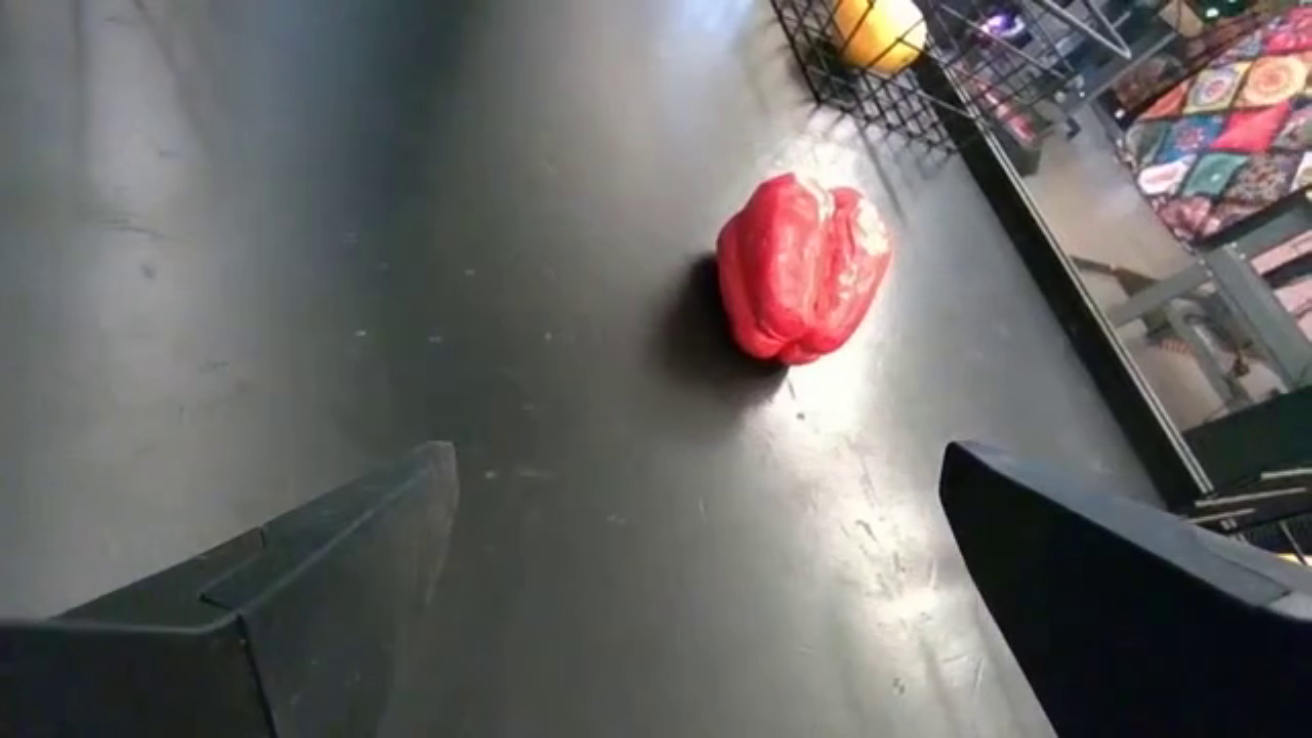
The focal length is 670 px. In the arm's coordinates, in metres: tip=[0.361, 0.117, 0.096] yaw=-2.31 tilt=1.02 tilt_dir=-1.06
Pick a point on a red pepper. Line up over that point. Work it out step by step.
Red pepper: at (806, 261)
Spot straight below the gripper: (511, 622)
Gap right in the image ≈ 0.090 m
Gap up in the image ≈ 0.140 m
Image right, in the arm's axes = (cos(yaw), sin(yaw)) = (cos(-2.31), sin(-2.31)) = (-0.674, -0.739)
Image up, in the arm's axes = (-sin(yaw), cos(yaw)) = (0.739, -0.674)
Move = gap right × image right + gap up × image up = 0.090 × (-0.674, -0.739) + 0.140 × (0.739, -0.674) = (0.043, -0.161) m
New position = tip + move = (0.361, 0.117) + (0.043, -0.161) = (0.404, -0.044) m
Distance to move = √(0.043² + (-0.161)²) = 0.167 m
Already lined up (within 0.02 m)? 0.167 ≥ 0.02, so no
